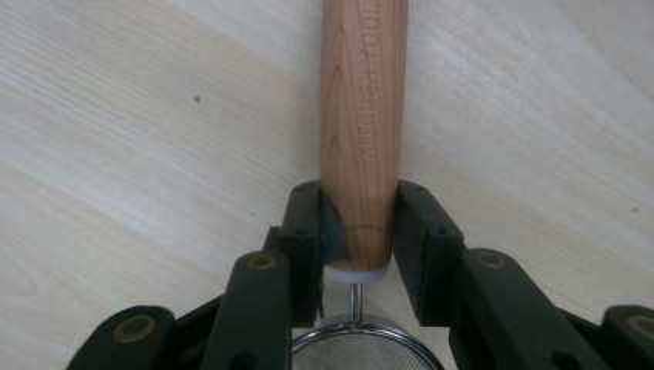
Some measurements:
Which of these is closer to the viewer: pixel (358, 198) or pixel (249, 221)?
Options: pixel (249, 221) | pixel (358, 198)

pixel (358, 198)

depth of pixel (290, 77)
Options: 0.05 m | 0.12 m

0.12 m

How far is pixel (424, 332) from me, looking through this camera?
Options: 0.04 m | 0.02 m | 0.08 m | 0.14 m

0.14 m

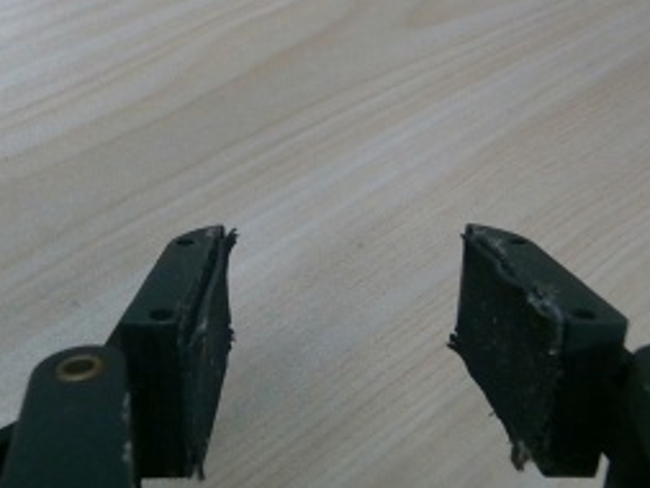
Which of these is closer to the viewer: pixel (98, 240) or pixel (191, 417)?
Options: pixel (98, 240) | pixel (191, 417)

pixel (191, 417)

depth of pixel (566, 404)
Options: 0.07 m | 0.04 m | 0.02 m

0.07 m

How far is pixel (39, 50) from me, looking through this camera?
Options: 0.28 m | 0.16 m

0.16 m

